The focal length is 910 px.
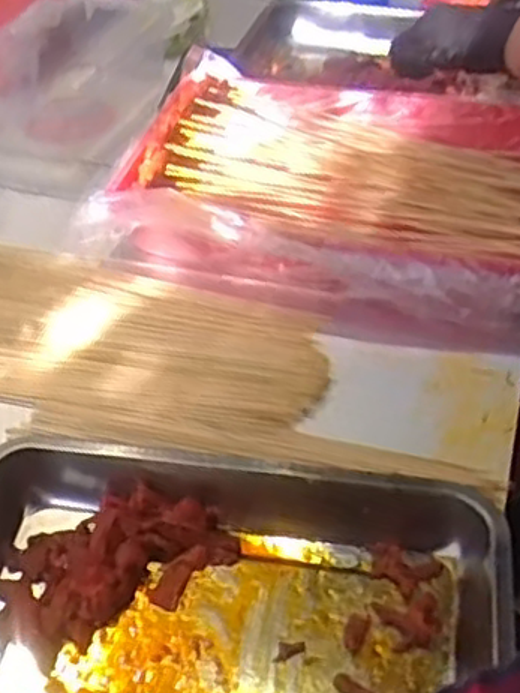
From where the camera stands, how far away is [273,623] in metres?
0.574

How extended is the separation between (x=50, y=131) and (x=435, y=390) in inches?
21.60

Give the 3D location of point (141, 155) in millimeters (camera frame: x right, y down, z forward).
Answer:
(-109, -174, 843)

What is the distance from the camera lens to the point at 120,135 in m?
0.999

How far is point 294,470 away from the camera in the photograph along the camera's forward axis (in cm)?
60.8

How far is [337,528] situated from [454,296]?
0.231 meters

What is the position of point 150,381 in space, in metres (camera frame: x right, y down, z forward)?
(-0.087, 0.028, 0.719)

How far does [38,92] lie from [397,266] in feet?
1.799

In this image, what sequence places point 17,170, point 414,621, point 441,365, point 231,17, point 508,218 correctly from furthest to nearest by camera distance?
1. point 231,17
2. point 17,170
3. point 508,218
4. point 441,365
5. point 414,621

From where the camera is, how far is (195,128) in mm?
856

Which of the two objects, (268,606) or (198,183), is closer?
(268,606)

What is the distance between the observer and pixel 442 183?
0.855 meters

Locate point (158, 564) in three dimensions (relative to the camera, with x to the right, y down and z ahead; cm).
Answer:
(-6.9, 14.7, 60.5)

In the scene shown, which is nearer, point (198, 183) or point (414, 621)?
point (414, 621)

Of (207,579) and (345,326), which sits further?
(345,326)

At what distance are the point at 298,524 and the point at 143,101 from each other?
0.612 metres

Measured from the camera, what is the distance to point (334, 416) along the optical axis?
0.701 m

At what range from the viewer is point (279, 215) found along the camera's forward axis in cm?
82.5

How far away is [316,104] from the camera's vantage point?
0.934 m

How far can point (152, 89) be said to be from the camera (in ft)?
3.523

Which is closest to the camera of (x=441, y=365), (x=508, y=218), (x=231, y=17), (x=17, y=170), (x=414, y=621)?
(x=414, y=621)

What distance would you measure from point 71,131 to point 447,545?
2.130 ft

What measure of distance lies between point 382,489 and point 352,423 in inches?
3.85
